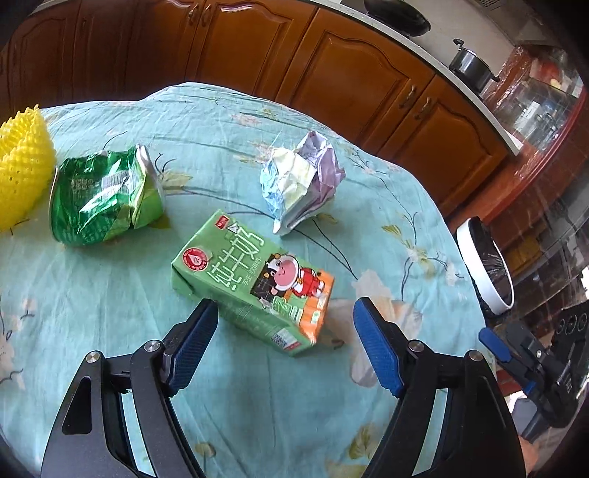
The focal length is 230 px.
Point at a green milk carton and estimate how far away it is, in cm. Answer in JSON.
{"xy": [254, 279], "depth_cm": 11.5}
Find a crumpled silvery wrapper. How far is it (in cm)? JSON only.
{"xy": [302, 180], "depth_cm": 15.7}
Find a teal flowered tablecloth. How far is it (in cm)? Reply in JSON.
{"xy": [92, 294], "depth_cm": 10.0}
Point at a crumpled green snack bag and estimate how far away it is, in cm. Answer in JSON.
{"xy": [103, 195], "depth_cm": 11.0}
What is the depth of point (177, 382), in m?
0.06
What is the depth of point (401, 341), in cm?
7.6
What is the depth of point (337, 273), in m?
0.18
